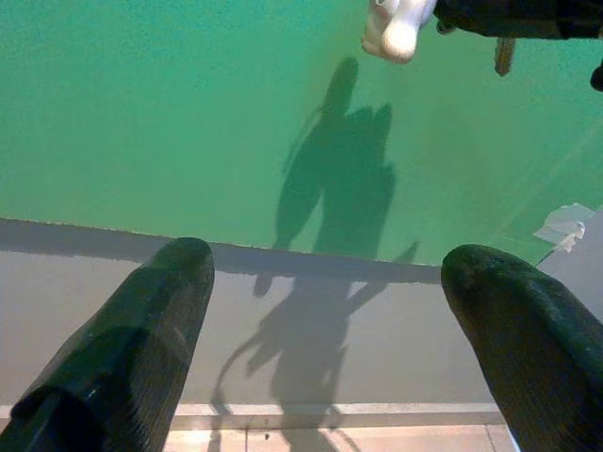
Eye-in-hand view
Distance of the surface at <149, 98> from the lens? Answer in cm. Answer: 22.4 centimeters
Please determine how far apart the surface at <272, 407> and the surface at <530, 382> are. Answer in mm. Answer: 750 millimeters
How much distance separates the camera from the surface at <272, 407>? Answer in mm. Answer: 735 millimeters
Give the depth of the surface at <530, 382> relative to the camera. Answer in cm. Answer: 6.7 centimeters
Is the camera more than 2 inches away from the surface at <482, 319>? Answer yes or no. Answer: yes
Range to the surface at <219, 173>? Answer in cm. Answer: 27.1 centimeters
